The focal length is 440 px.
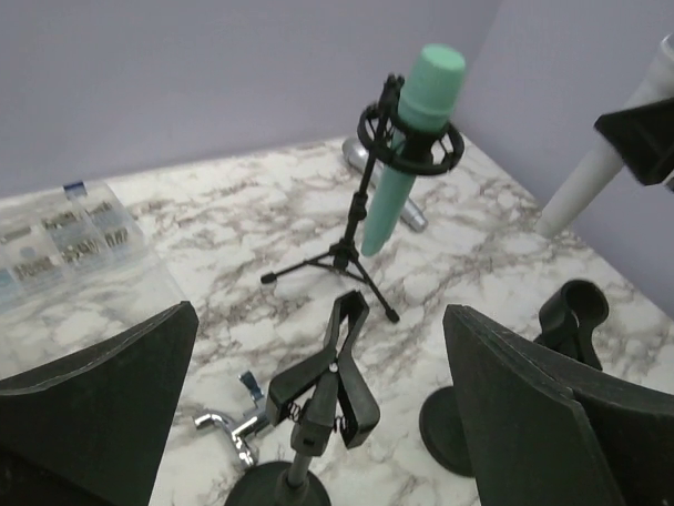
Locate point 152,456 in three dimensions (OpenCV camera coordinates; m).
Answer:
(-0.050, 0.055, 0.115)

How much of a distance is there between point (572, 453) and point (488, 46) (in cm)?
102.9

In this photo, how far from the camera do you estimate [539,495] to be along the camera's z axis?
0.08 meters

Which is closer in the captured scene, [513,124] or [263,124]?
[263,124]

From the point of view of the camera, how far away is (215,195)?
0.71 metres

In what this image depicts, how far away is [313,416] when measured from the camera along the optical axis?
19.0 cm

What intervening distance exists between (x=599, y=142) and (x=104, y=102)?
615 mm

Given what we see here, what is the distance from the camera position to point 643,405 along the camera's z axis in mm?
62

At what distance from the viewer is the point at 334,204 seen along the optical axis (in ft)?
2.48

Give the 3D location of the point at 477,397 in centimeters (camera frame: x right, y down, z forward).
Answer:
(3.7, 3.9, 11.4)

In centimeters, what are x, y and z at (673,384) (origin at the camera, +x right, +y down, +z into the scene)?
(50.8, 19.8, 63.9)

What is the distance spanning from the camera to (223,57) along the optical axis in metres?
0.66

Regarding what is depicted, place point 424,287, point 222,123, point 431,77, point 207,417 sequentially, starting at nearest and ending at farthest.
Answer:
point 431,77 → point 207,417 → point 424,287 → point 222,123

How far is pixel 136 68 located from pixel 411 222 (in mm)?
476

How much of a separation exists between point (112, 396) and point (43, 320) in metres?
0.52

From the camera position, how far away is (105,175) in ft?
2.27

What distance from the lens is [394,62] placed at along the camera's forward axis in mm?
842

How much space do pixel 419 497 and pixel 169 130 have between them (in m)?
0.63

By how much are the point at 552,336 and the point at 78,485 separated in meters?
0.37

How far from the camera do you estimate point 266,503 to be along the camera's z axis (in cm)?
42.0

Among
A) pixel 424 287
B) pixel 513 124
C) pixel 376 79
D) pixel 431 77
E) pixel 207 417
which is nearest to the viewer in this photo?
pixel 431 77

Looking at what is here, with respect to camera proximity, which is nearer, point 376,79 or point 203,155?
point 203,155
